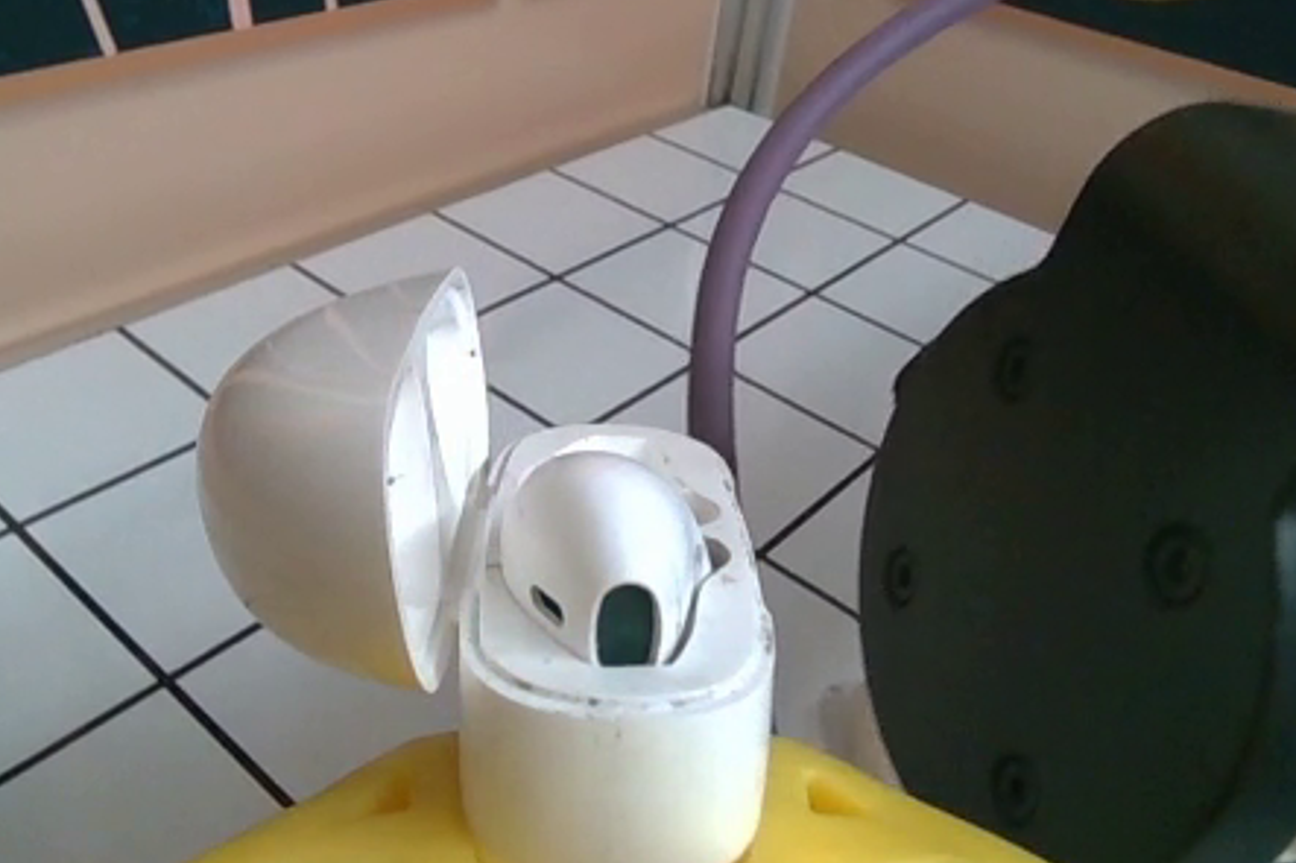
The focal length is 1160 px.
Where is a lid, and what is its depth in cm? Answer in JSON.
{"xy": [340, 451], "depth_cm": 6.7}
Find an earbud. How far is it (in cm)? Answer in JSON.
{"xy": [601, 539], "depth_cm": 7.1}
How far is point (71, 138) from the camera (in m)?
0.532
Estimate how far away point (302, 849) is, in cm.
7.2
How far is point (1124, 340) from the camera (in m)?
0.096
